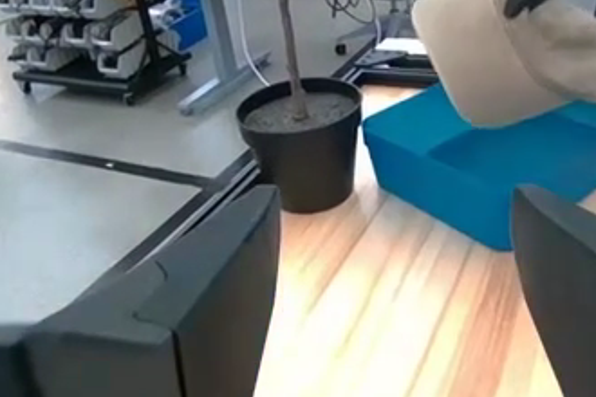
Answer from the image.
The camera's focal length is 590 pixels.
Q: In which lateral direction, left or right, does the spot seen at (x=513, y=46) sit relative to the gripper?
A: right
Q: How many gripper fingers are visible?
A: Two gripper fingers.
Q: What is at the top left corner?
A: It is a black wheeled rack holding rows of grey and white items.
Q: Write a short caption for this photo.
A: A gripper faces a potted plant and a blue box-like object on a wood-look floor.
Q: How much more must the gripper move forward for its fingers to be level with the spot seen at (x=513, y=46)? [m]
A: about 0.37 m
